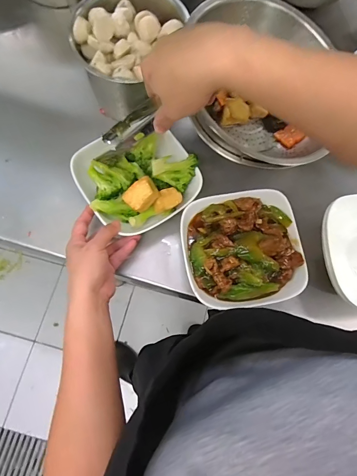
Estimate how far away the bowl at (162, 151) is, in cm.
42.9
